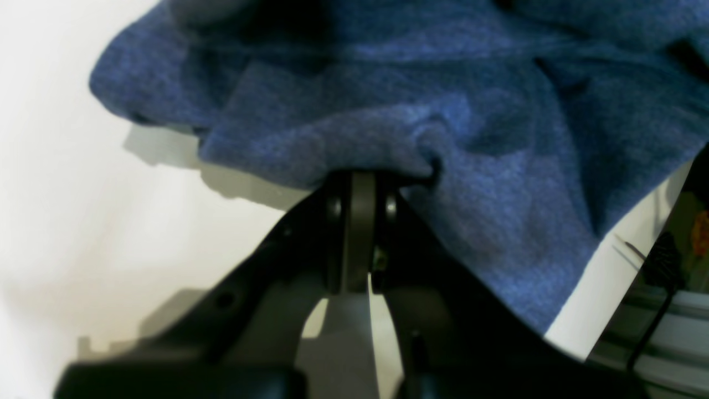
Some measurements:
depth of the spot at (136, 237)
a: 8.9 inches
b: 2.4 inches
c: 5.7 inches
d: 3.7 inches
d

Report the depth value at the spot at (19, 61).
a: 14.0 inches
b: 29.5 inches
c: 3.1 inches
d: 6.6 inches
c

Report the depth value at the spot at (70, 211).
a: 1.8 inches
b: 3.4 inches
b

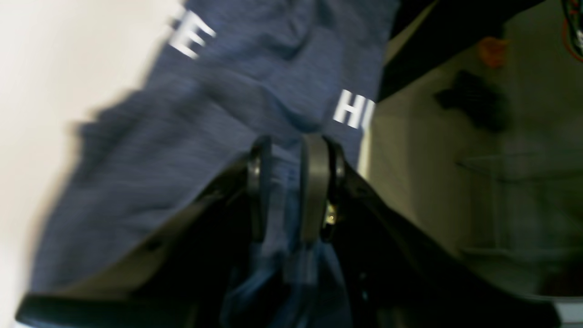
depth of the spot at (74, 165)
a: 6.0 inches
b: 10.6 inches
a

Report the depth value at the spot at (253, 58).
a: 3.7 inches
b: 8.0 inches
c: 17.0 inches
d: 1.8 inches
b

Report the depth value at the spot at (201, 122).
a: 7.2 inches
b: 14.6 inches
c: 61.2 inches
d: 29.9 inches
a

